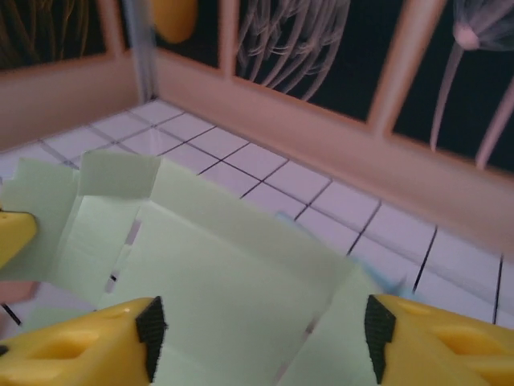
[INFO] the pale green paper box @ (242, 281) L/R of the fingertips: Left.
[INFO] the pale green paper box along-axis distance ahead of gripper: 101 mm.
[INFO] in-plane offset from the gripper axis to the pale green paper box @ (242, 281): Left: 13 mm and down: 77 mm.
